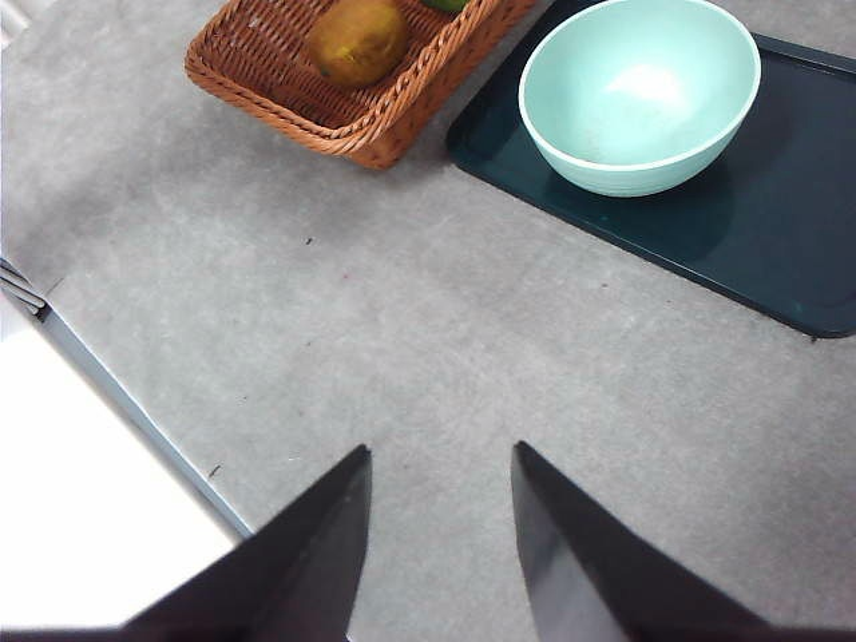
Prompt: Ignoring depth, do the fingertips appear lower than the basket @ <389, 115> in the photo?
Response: Yes

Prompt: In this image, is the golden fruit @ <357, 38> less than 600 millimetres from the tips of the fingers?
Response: Yes

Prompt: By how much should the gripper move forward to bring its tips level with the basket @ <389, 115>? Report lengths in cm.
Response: 27 centimetres

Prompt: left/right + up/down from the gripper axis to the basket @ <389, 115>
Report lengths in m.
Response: 0.03 metres to the left, 0.06 metres up

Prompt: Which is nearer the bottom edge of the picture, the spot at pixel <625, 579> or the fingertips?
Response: The spot at pixel <625, 579>

